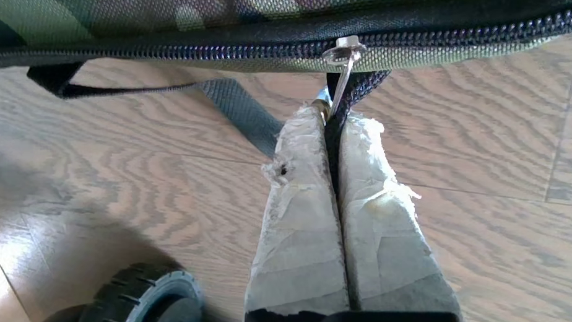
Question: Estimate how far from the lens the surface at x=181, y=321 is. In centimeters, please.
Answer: 42.7 centimeters.

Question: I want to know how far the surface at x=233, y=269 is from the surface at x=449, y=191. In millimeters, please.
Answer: 246 millimeters.

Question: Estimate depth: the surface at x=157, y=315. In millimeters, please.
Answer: 397 millimeters.

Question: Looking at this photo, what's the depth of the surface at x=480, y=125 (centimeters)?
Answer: 25.4 centimeters.

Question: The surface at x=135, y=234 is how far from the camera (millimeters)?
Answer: 472 millimeters.

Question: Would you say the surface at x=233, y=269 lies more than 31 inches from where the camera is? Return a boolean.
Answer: False

